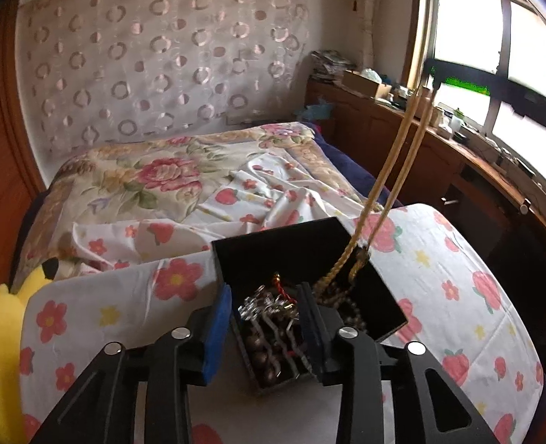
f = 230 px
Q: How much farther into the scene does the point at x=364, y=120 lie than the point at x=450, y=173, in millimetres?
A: roughly 475 mm
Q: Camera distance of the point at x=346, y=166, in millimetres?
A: roughly 1031 mm
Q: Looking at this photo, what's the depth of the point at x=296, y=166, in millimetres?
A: roughly 967 mm
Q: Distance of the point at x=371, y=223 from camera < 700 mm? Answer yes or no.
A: yes
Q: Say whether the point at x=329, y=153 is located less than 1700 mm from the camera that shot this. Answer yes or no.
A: yes
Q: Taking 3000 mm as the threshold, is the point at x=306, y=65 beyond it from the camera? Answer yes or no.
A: no
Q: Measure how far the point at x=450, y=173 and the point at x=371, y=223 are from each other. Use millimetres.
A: roughly 1113 mm
